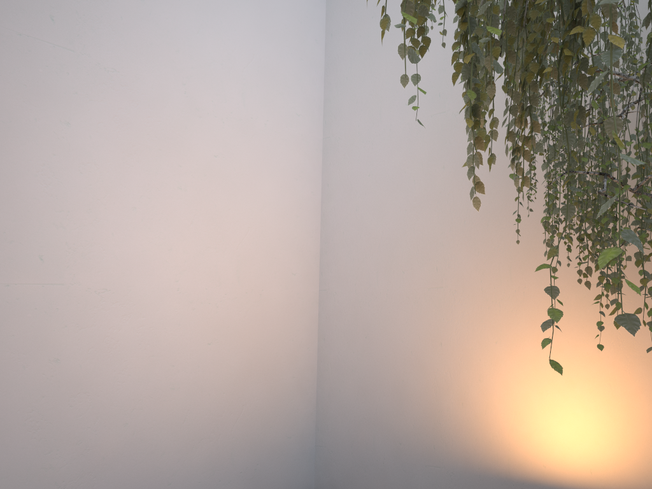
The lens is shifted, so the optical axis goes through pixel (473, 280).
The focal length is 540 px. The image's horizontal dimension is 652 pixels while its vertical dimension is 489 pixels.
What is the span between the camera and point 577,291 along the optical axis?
2297mm

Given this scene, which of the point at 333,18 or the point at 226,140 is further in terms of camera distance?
the point at 333,18

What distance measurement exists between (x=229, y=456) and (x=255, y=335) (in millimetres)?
583

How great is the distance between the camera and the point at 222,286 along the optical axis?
2.54 meters

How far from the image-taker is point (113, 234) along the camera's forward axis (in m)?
2.13

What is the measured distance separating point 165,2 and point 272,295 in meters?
1.40

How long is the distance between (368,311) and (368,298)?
68 mm

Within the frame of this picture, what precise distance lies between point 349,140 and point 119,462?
1.87 metres

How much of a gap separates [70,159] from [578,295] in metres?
2.05

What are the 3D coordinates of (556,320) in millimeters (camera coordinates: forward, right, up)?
(964, 146, -72)

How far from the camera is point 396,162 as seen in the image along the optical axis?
2819 millimetres

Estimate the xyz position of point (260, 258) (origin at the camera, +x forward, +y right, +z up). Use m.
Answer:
(2.72, -1.10, 0.11)

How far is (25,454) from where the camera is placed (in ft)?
6.15

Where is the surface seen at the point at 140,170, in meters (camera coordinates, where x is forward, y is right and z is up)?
(2.22, -1.40, 0.45)

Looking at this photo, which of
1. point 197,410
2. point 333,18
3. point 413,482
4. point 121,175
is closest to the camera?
point 121,175

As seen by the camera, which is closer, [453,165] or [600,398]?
[600,398]

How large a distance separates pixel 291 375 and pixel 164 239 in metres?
0.97

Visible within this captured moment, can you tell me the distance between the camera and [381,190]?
286 centimetres

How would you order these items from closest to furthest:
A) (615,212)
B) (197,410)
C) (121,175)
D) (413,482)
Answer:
(615,212) → (121,175) → (197,410) → (413,482)

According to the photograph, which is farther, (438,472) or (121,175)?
(438,472)

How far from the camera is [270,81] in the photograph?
279cm

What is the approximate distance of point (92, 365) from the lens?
2.06m

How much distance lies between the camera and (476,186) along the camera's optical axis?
0.93 meters
